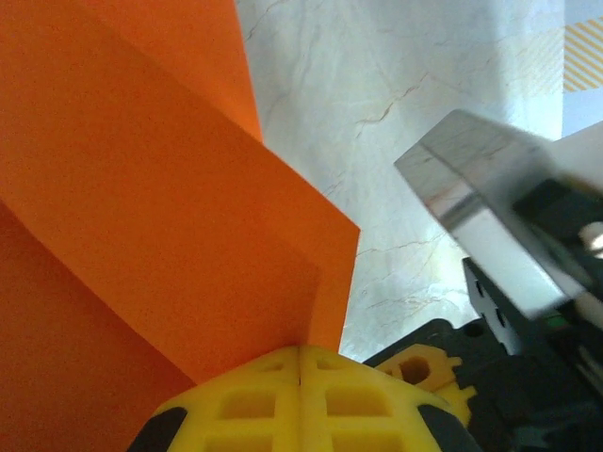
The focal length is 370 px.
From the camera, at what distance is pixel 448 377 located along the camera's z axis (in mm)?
107

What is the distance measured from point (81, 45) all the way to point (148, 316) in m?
0.05

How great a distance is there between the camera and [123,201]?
0.06m

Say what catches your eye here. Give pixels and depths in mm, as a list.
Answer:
- orange paper (169, 234): 65 mm

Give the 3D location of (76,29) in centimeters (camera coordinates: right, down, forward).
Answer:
(-3.8, -3.4, 6.3)

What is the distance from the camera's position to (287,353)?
3.32 inches

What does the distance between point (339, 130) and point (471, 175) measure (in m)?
0.07

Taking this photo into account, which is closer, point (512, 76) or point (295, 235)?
point (295, 235)

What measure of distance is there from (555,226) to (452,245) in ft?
0.54

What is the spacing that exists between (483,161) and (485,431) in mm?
66

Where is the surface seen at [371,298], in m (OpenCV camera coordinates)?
(0.031, 0.029, 0.154)

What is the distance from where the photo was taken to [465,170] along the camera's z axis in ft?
0.24

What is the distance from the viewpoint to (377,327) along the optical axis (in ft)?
0.52

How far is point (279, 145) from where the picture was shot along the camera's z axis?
4.28 inches

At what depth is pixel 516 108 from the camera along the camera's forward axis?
307mm

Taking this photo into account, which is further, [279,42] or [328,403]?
[279,42]

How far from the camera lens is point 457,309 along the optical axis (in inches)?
9.15

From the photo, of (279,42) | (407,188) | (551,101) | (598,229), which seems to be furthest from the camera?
(551,101)
